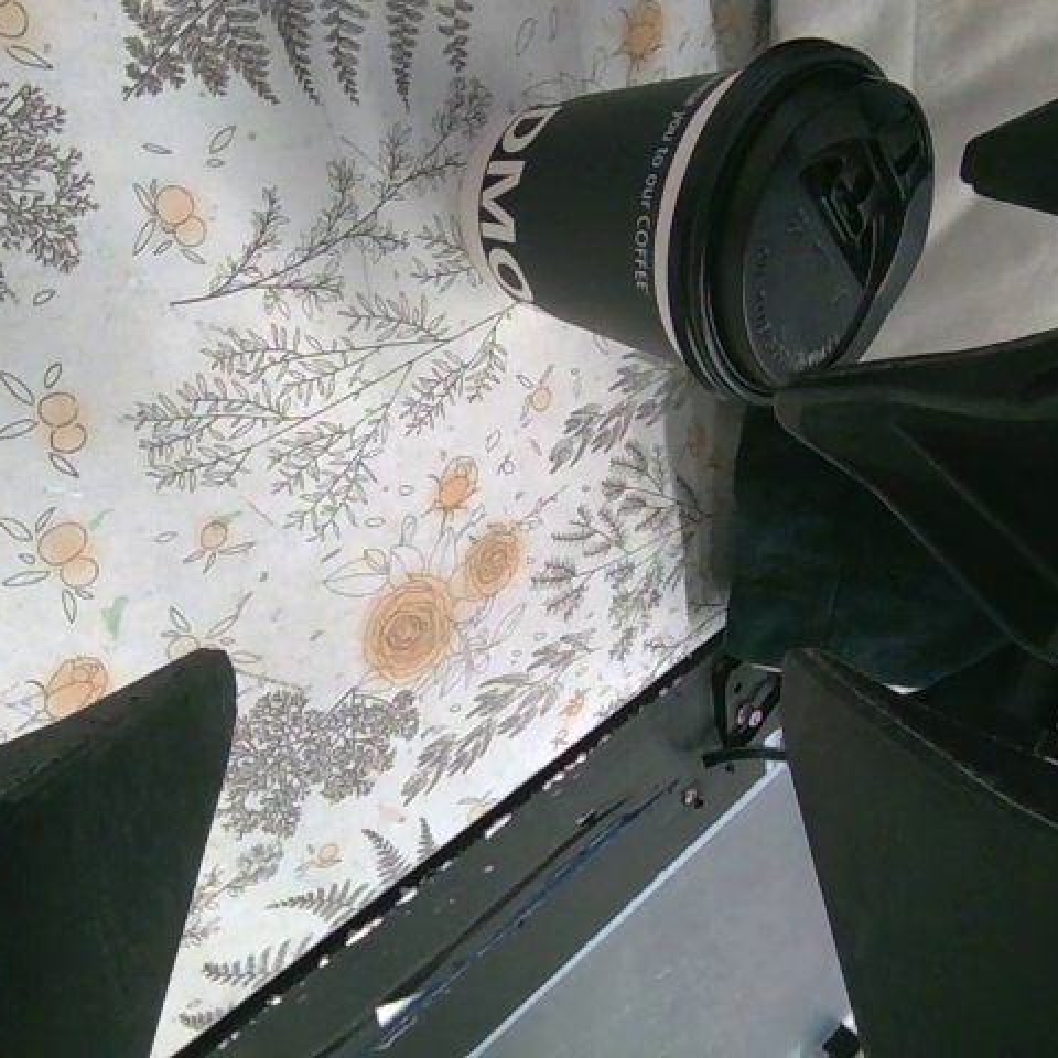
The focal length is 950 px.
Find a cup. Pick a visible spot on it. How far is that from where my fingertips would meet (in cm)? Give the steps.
Where the fingertips would meet: pixel (510, 659), depth ≈ 14.9 cm
Cup: pixel (697, 208), depth ≈ 21.9 cm
Forward = object depth − fingertip depth = 21.9 − 14.9 = 7.0 cm
Right of the fingertips ≈ 4.2 cm
Down from the fingertips ≈ -9.5 cm
Total distance = √(forward² + right² + down²) = √(7.0² + 4.2² + (-9.5)²) = 12.5 cm
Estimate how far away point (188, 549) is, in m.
0.28
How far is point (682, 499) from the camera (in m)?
0.43
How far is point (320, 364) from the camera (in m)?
0.29
